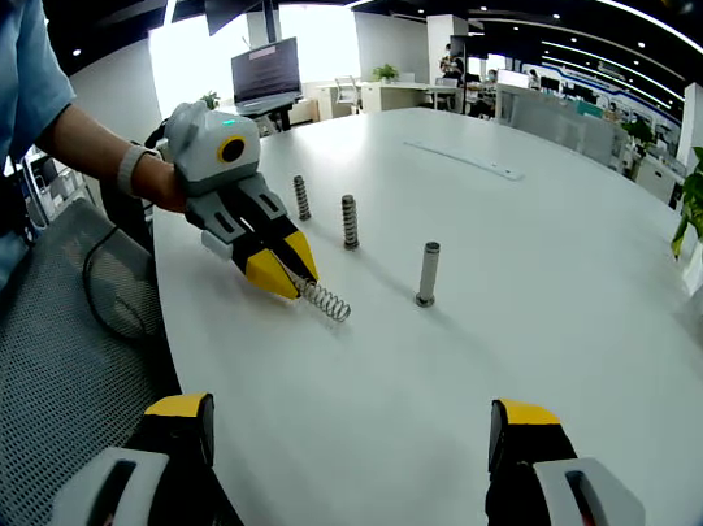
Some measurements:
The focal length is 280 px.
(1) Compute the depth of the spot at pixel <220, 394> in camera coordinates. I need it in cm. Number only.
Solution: 17.2
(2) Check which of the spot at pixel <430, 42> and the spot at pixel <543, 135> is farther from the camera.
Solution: spot at pixel <430, 42>
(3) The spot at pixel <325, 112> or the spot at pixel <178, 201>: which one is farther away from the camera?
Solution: spot at pixel <325, 112>
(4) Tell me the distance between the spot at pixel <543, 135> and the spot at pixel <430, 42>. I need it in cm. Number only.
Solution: 515.5
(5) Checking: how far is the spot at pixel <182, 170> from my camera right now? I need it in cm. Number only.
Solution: 19.4
